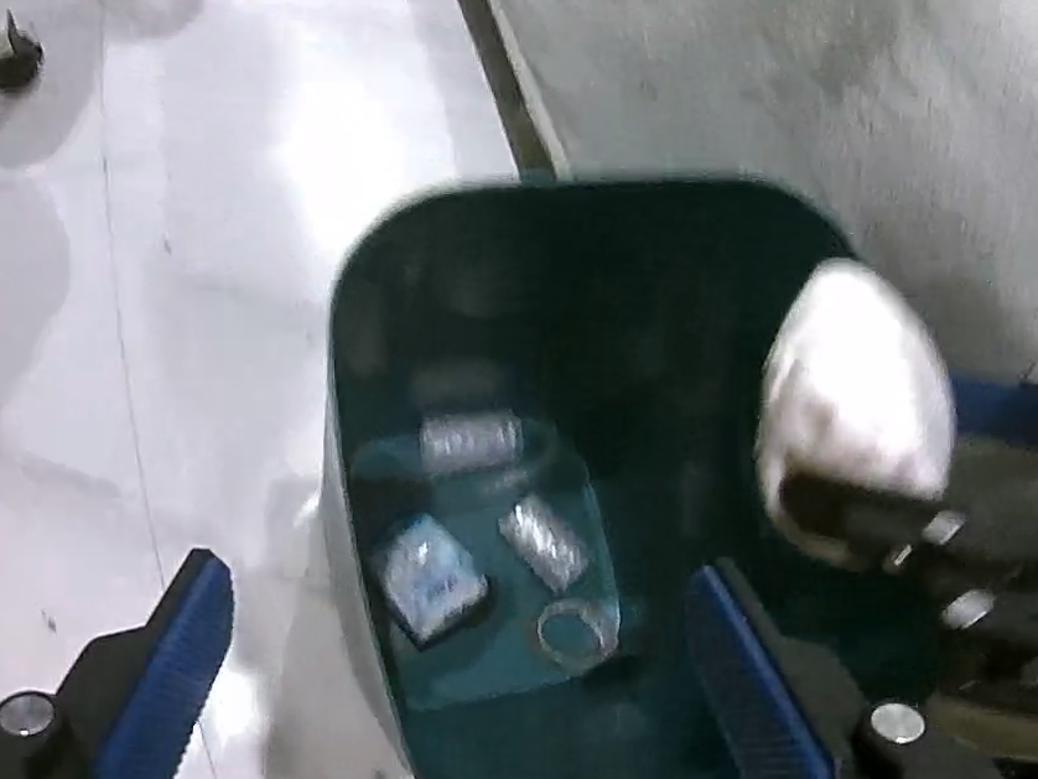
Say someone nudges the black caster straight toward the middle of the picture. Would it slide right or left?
right
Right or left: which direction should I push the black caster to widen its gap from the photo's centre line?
left
